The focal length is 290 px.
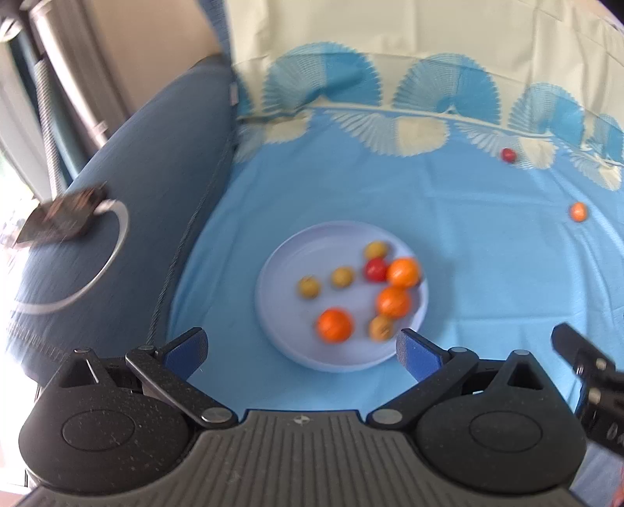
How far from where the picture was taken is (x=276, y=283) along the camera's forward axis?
0.356 metres

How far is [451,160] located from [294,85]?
35.6cm

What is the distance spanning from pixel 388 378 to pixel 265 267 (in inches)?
7.71

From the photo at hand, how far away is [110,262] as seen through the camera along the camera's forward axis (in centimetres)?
22.7

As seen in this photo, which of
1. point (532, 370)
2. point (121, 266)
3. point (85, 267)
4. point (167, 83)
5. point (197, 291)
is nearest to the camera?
point (532, 370)

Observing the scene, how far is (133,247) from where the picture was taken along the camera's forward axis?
0.290 metres

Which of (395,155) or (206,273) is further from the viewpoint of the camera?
(395,155)

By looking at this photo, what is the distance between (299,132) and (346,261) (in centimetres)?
32.0

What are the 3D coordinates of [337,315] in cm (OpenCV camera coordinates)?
(3.6, 5.8, 30.4)

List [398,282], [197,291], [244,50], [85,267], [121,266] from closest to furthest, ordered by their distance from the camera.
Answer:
[85,267]
[121,266]
[398,282]
[197,291]
[244,50]

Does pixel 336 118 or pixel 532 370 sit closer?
pixel 532 370

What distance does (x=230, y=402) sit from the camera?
0.953 ft

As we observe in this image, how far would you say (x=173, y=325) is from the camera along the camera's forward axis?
1.144 feet

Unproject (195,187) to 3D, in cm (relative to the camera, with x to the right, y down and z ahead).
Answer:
(-16.9, -11.6, 42.0)

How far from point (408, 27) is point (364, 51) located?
4.60 inches

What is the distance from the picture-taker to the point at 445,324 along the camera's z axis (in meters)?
0.314

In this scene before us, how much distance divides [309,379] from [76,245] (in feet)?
0.970

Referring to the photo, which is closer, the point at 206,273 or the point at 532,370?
the point at 532,370

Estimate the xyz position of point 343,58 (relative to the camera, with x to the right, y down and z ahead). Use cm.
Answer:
(8.3, -42.4, 49.5)

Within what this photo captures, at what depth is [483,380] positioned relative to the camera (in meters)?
0.080

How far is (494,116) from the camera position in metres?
0.523

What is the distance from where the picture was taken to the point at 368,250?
1.204 feet

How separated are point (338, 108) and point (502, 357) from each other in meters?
0.555
